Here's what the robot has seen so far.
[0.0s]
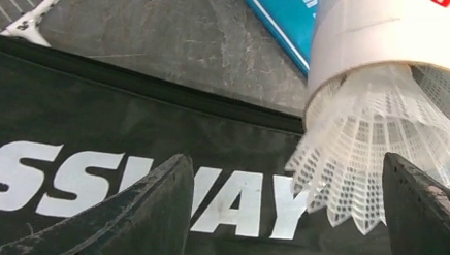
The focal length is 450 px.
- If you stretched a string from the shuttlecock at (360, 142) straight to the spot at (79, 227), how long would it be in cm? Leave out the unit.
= 10.8
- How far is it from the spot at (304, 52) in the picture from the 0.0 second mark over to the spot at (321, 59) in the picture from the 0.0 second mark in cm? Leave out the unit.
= 22.8
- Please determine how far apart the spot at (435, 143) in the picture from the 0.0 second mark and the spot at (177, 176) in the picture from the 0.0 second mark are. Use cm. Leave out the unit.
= 9.1
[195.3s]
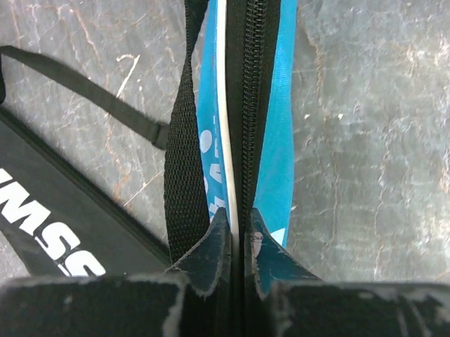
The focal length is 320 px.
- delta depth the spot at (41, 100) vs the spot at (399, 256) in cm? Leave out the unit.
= 12.4
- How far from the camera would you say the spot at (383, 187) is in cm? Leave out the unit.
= 22.4
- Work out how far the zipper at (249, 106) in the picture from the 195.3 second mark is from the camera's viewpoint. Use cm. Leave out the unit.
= 12.2
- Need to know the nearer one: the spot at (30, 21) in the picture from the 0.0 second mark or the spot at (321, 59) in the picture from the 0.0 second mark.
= spot at (321, 59) in the picture from the 0.0 second mark
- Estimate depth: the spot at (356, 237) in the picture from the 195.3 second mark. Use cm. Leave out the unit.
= 23.9
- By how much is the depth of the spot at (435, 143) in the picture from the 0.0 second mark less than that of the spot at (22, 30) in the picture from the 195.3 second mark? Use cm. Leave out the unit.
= 19.2
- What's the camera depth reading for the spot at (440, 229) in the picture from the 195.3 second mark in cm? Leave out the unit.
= 21.3
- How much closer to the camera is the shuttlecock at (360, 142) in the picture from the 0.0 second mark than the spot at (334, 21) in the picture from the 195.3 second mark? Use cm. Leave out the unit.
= 5.4
